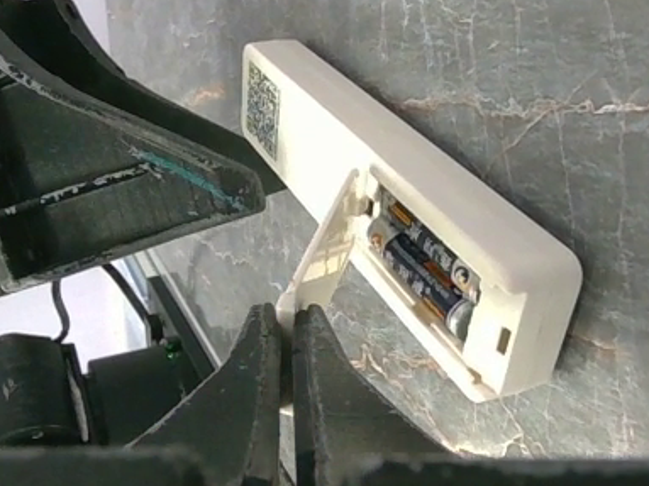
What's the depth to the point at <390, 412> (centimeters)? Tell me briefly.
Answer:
The point at <390, 412> lies at roughly 9.1 cm from the camera.
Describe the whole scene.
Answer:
A white, elongated device lies on a gray, veined surface with its battery compartment open. Dark gripper jaws at the bottom pinch the flap, while another worn, dark piece of equipment reaches in from the left. Black cables and a bright area are visible at the left edge.
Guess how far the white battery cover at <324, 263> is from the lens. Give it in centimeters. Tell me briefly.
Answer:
In camera coordinates, the white battery cover at <324, 263> has a depth of 16.3 cm.
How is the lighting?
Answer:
Bright, with washed-out areas at the left
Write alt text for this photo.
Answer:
A dark gripper holds the open cover of a white device with batteries inside, on a gray marbled surface.
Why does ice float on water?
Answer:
Ice is less dense than liquid water because its molecules are arranged in a more open structure.
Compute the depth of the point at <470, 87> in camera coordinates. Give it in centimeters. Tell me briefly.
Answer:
From where the picture was taken, the point at <470, 87> is about 17.6 cm away.
